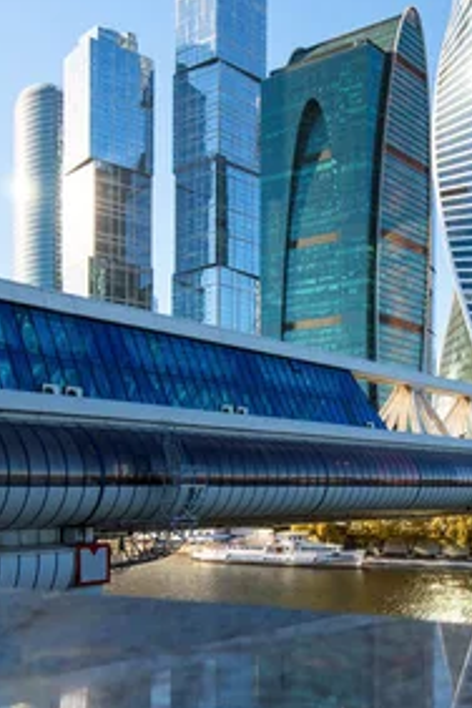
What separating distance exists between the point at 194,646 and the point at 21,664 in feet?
4.32

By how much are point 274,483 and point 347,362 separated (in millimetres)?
16366

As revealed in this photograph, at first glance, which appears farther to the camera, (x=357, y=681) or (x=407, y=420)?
(x=407, y=420)

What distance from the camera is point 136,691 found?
5.31 metres

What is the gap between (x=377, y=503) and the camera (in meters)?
31.0

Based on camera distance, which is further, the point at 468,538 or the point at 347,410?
the point at 468,538

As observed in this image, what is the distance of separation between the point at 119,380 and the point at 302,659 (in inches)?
975

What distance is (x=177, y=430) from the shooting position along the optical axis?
2795cm

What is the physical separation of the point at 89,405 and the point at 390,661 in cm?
2162

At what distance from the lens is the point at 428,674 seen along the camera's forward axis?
5.60 m

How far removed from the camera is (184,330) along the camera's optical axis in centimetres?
3427

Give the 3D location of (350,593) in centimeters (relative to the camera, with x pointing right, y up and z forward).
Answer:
(749, -1581, 5388)

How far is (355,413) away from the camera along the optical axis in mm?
40252

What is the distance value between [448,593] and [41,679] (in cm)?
5151

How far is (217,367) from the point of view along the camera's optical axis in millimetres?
34972

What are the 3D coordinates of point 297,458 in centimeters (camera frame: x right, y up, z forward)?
(207, -351, 2776)

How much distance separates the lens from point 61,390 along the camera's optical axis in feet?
91.8

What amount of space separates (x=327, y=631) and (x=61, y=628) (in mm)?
2283

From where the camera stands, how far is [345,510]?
2978 cm

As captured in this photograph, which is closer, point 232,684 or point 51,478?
point 232,684

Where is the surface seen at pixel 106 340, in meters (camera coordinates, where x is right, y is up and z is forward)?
(-4.55, 0.39, 31.18)

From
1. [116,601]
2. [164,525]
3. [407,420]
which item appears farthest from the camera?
[407,420]

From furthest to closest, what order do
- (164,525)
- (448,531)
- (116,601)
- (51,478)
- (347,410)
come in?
(448,531), (347,410), (164,525), (51,478), (116,601)
